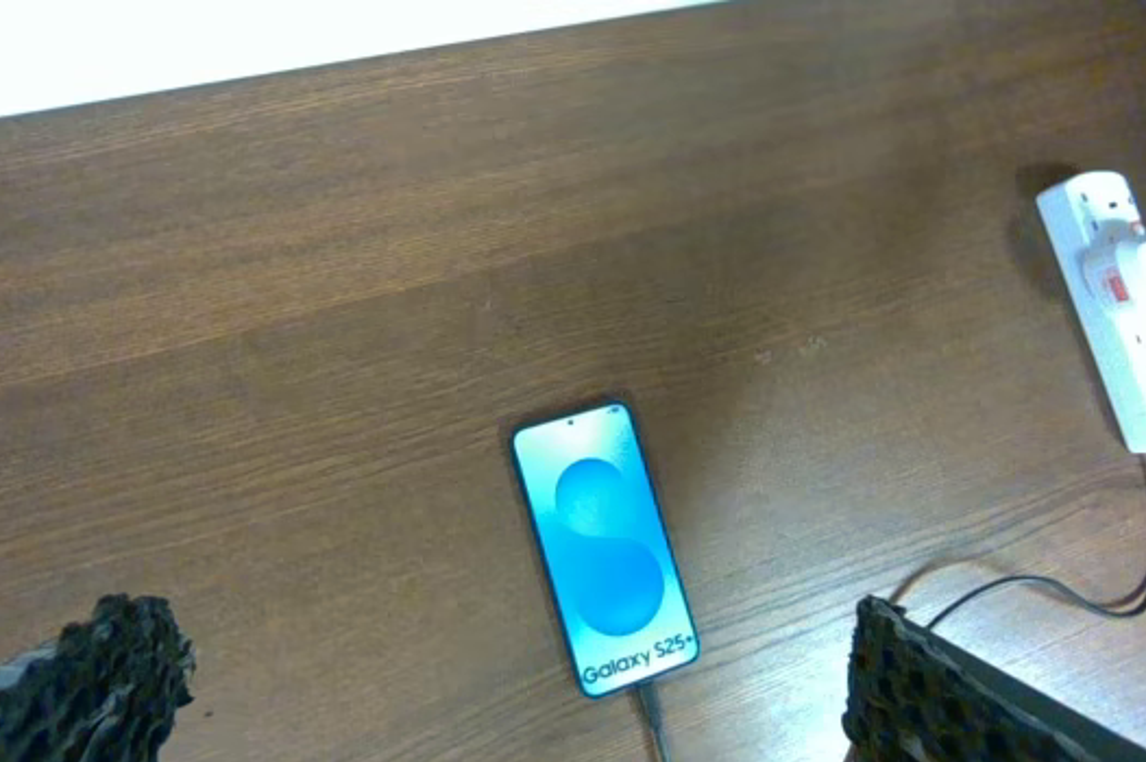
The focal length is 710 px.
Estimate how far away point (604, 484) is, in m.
0.416
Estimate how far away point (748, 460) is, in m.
0.449
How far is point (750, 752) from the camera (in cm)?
42.0
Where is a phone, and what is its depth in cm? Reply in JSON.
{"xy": [578, 456], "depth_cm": 41.5}
